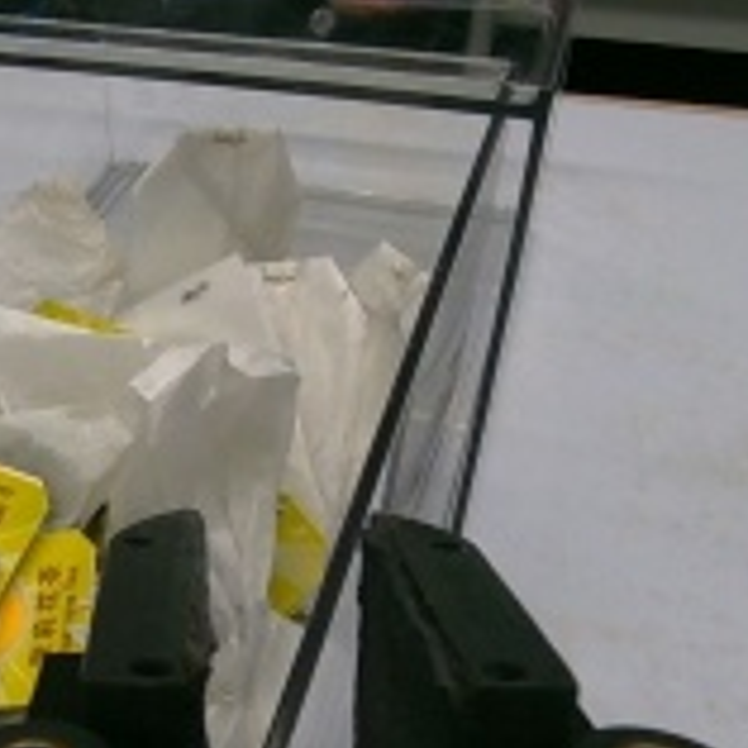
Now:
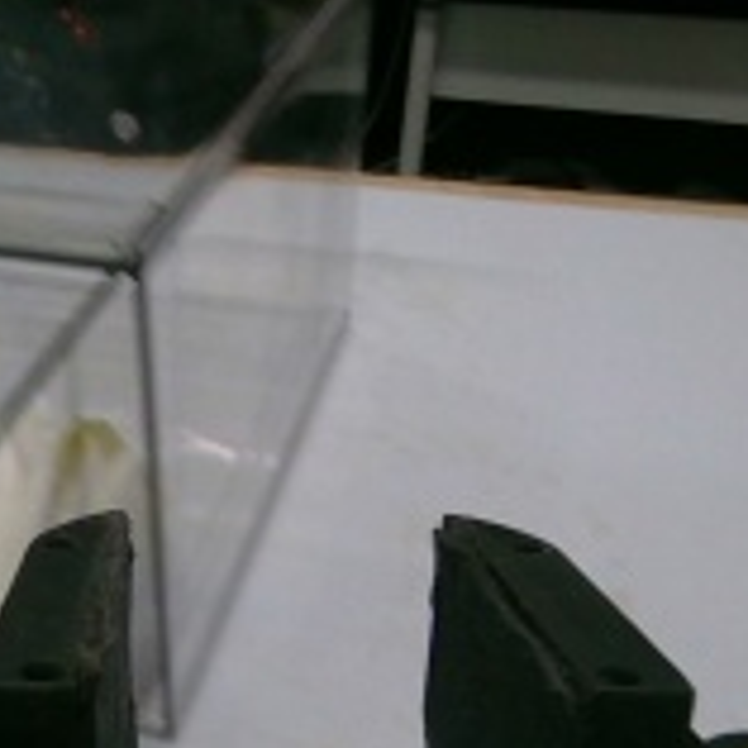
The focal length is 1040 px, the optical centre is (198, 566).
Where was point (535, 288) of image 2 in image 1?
[715, 195]
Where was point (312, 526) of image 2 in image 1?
[534, 418]
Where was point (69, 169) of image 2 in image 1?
[255, 66]
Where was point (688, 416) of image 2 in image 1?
out of view
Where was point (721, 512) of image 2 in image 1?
out of view
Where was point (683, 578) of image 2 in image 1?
out of view
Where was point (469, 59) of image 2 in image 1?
out of view
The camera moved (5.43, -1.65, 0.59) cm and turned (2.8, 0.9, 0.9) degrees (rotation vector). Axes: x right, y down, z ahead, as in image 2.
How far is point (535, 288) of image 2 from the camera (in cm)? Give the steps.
In image 1: (715, 195)
Lens distortion: small
Corrected for the turn = (715, 195) rotated by (-2.8, -0.9, -0.9) degrees = (681, 246)
Shift in x = 681 - 535 = 146 px
Pixels from centre = 681 - 198 = 483 px
Depth = (focal length * move right - pixels from centre * move ahead) / shift = (1040 * 5.43 - 483 * 0.59) / 146 = (5647.2 - 284.97) / 146 = 5362.23 / 146 = 36.7 cm
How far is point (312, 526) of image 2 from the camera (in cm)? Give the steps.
In image 1: (534, 418)
Lens distortion: small
Corrected for the turn = (534, 418) rotated by (-2.8, -0.9, -0.9) degrees = (512, 465)
Shift in x = 512 - 312 = 200 px
Pixels from centre = 512 - 198 = 314 px
Depth = (focal length * move right - pixels from centre * move ahead) / shift = (1040 * 5.43 - 314 * 0.59) / 200 = (5647.2 - 185.26) / 200 = 5461.94 / 200 = 27.3 cm
